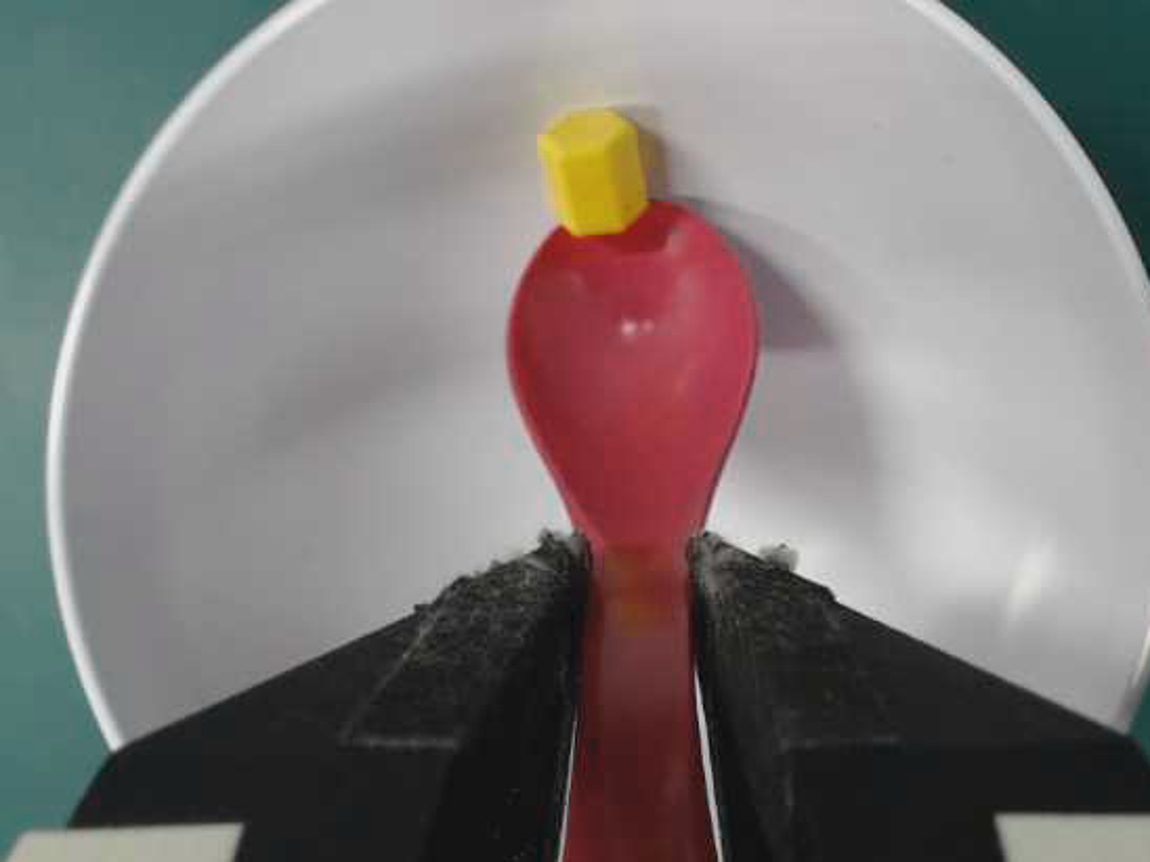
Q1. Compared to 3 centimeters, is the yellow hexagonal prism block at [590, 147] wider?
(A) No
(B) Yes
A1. (A) No

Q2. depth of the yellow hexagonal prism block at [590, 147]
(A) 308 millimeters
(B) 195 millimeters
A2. (B) 195 millimeters

